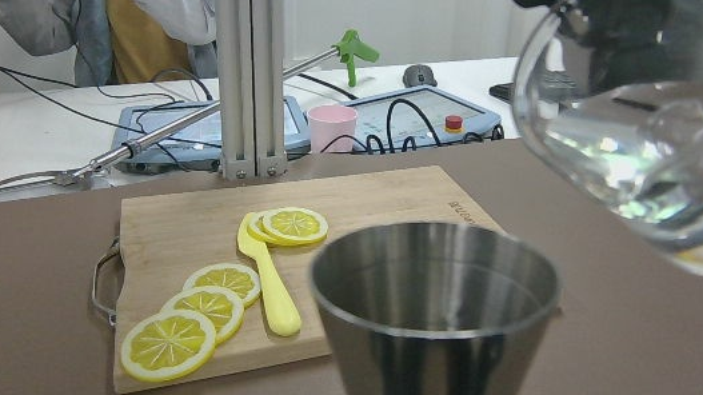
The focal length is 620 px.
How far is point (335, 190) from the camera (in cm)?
61.9
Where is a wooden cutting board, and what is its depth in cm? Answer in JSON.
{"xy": [175, 235], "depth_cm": 53.0}
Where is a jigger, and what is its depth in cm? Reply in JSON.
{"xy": [435, 310], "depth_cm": 16.7}
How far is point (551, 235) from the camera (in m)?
0.593
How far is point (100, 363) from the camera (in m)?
0.414
